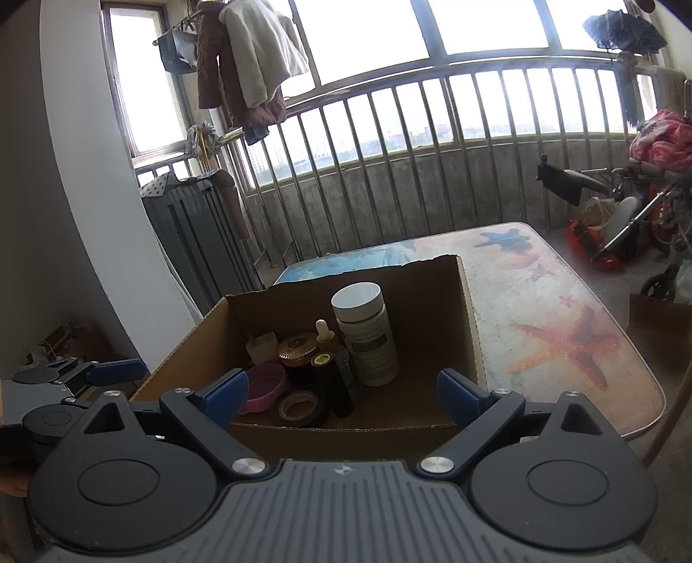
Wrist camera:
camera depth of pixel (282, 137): 171 cm.
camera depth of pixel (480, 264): 53 cm.
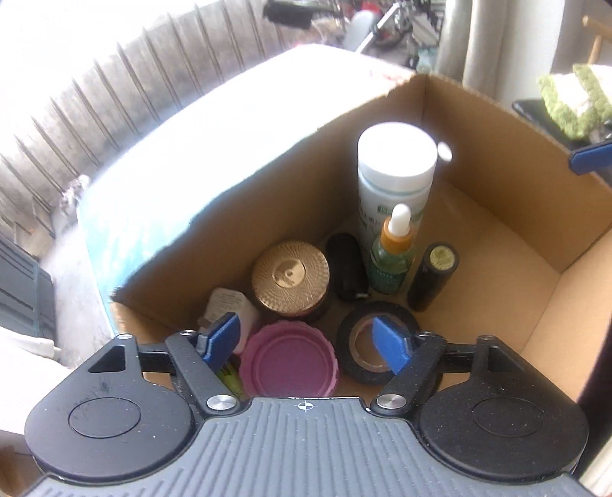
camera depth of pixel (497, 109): 17 cm.
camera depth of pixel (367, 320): 19 cm.
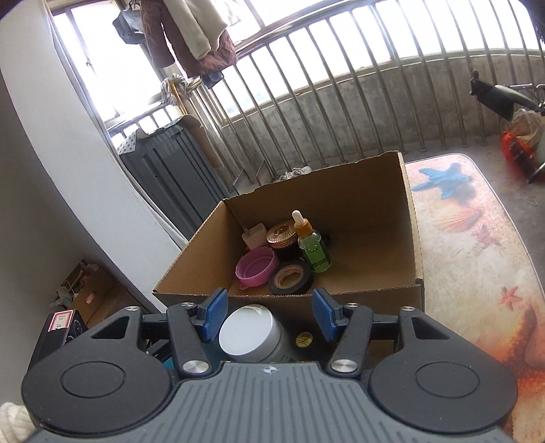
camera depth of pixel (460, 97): 114 cm.
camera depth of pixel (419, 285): 14 cm.
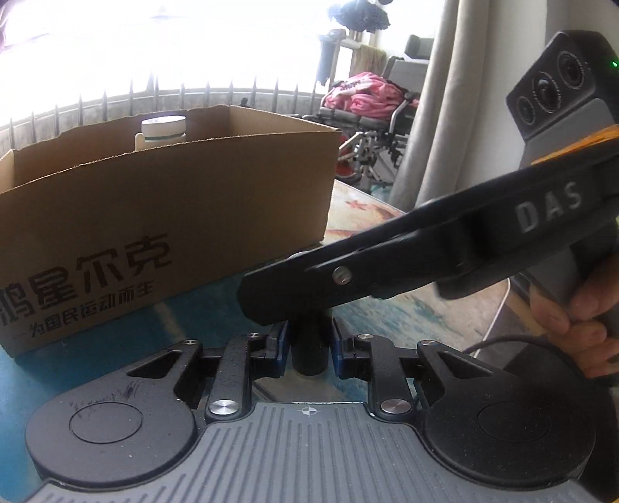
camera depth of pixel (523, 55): 67 cm.
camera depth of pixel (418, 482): 4 cm.
